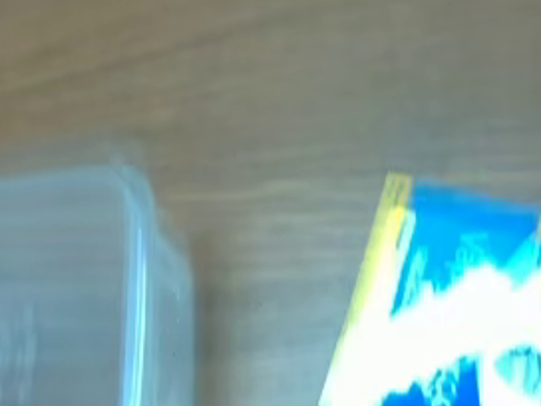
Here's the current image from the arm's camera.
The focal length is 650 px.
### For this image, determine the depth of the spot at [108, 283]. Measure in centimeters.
Maybe 36.0 centimeters.

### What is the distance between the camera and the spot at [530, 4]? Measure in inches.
Estimated at 14.7 inches.

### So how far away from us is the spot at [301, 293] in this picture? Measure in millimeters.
Looks like 337 millimeters.

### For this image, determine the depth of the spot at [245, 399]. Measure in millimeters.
The camera is 323 millimeters from the spot at [245, 399].

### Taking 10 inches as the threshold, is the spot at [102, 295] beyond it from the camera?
Yes.

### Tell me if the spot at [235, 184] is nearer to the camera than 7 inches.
No.

